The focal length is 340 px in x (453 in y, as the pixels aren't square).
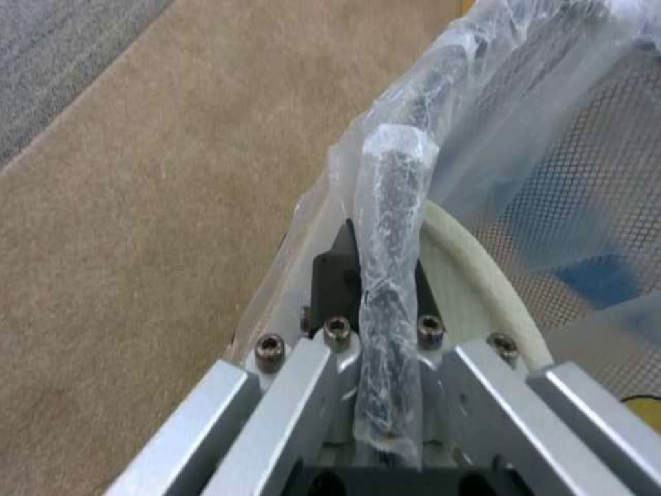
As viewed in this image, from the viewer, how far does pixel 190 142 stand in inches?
18.60

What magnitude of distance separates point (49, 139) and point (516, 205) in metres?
0.519

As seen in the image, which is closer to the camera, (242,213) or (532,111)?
(532,111)

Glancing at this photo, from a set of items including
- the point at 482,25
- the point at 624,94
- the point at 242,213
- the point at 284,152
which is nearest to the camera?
the point at 482,25

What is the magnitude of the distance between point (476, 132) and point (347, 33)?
637 millimetres

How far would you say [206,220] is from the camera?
1.405ft

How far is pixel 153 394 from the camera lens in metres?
0.334

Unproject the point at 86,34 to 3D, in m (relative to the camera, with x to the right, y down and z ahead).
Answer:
(-0.375, -0.248, 0.514)

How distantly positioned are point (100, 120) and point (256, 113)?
0.213 meters

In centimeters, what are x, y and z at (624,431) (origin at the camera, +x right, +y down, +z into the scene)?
(5.5, 2.6, 6.2)

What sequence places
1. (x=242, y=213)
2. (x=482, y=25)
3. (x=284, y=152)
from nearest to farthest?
(x=482, y=25), (x=242, y=213), (x=284, y=152)

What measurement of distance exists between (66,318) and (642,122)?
1.511ft

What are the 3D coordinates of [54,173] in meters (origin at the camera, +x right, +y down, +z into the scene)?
(-0.331, -0.066, 0.400)

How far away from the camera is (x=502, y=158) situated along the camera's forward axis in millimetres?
168

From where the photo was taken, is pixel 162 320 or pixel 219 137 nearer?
pixel 162 320

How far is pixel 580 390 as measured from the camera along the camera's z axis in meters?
0.070

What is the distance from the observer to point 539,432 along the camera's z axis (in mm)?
63

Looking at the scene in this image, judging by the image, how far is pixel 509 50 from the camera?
0.117 m

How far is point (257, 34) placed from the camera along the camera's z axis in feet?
2.039

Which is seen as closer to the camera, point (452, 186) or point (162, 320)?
point (452, 186)

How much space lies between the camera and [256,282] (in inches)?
16.19

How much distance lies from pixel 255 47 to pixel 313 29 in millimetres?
142

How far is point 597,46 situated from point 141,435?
0.393 metres
